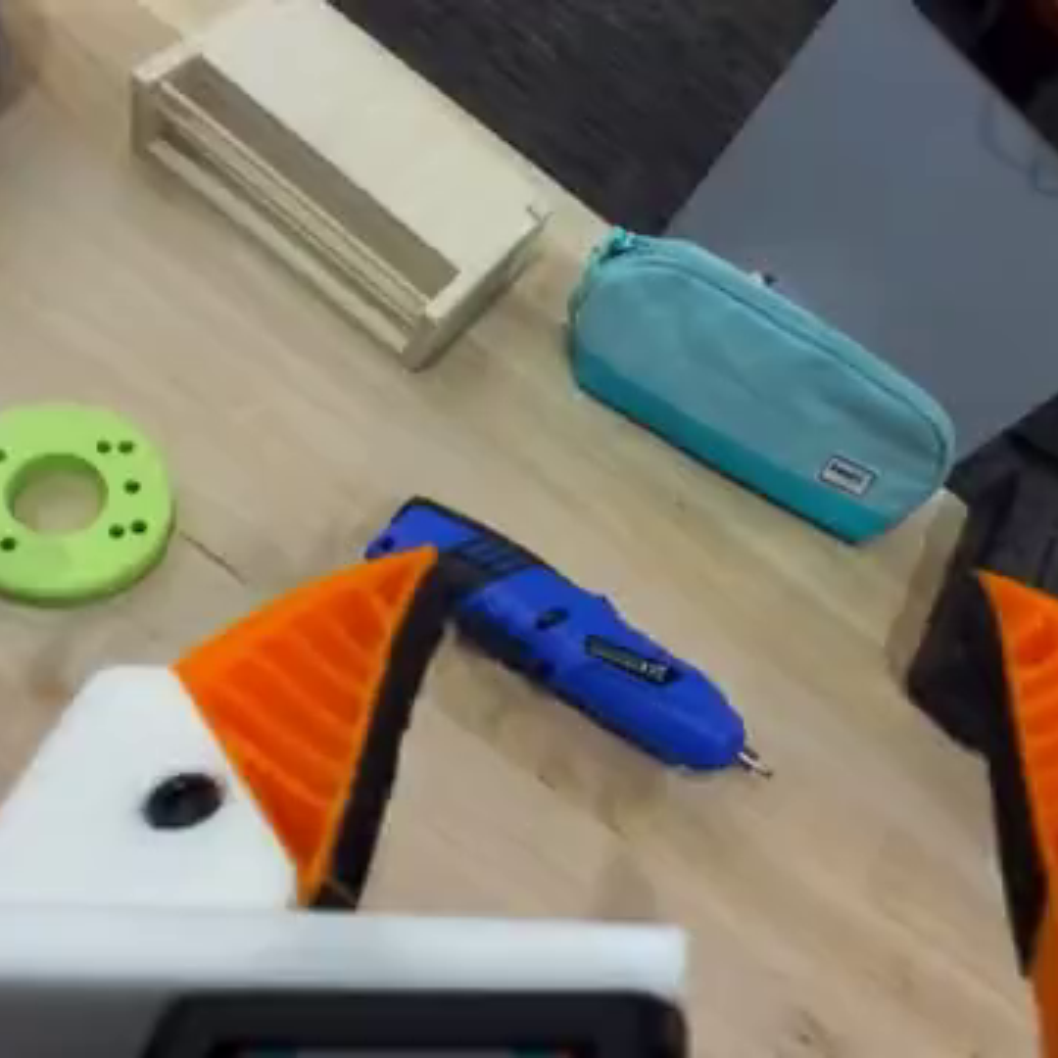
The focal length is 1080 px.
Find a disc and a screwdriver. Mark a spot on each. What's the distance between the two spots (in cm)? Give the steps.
Disc: pixel (57, 504), depth ≈ 46.8 cm
Screwdriver: pixel (562, 662), depth ≈ 50.6 cm
Offset in the image plane ≈ 22.9 cm
Depth offset = 50.6 - 46.8 = 3.8 cm
Distance = √(offset in the image plane² + depth offset²) = √(22.9² + 3.8²) = 23.2 cm
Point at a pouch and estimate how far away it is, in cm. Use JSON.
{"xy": [759, 383], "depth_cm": 59.0}
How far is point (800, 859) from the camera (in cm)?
55.9
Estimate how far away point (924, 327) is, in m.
1.691
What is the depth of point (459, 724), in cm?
51.0
